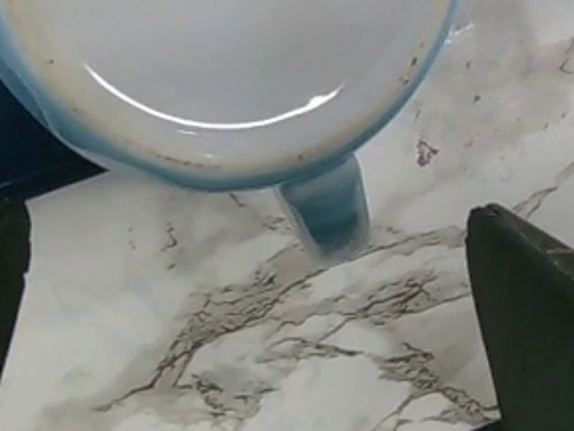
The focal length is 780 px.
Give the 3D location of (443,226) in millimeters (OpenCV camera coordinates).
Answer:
(50, 3, 251)

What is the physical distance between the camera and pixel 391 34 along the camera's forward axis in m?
0.123

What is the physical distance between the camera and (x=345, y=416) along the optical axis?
27.0 centimetres

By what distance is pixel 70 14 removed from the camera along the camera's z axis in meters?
0.110

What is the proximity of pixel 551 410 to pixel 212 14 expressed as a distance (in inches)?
2.88

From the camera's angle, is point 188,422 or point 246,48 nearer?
point 246,48

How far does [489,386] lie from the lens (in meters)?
0.281

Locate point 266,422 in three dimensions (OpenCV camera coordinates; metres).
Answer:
(-0.007, 0.067, 0.263)

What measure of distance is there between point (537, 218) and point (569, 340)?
0.164m

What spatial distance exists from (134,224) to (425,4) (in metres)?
0.127

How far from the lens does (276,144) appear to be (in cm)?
12.4

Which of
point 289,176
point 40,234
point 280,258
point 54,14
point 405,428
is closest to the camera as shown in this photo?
point 54,14

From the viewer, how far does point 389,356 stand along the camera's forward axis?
26.5 centimetres

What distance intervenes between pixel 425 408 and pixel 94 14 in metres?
0.206

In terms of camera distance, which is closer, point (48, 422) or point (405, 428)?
point (48, 422)

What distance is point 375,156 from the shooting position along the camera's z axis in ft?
0.772

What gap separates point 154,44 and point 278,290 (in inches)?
5.54

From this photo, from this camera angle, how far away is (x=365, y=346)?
0.857 ft

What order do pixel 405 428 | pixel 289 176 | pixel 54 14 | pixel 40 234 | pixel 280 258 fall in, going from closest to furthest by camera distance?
pixel 54 14 < pixel 289 176 < pixel 40 234 < pixel 280 258 < pixel 405 428

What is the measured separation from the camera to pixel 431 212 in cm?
24.8

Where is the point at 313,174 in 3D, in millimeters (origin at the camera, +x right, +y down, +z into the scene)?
(5, -7, 133)

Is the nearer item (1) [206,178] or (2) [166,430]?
(1) [206,178]

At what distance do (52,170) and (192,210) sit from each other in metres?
0.042
